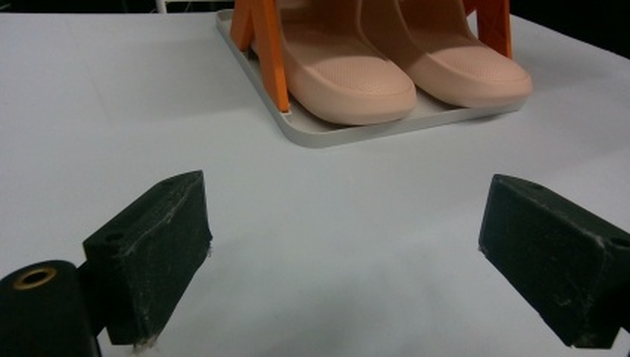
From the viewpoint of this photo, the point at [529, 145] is 25.8 centimetres away.
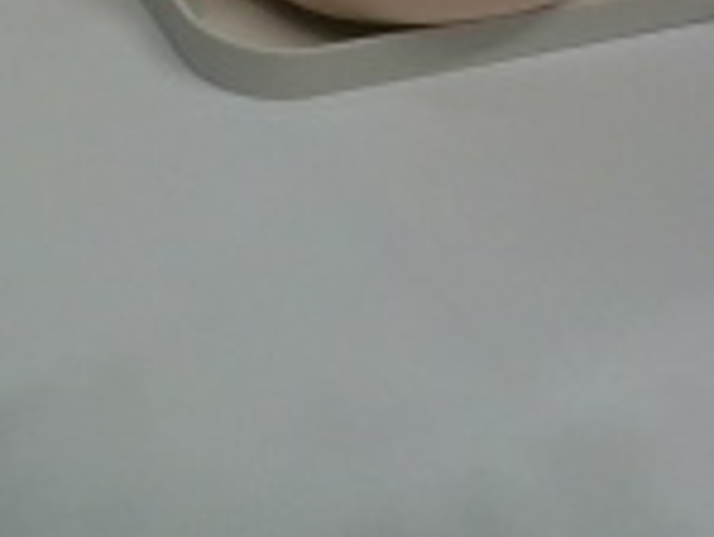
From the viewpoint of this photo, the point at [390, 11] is 22.1 centimetres away.
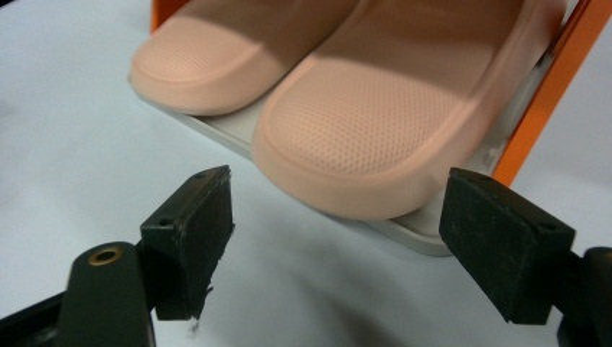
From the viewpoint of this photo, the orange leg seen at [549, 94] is 10.8 centimetres away.
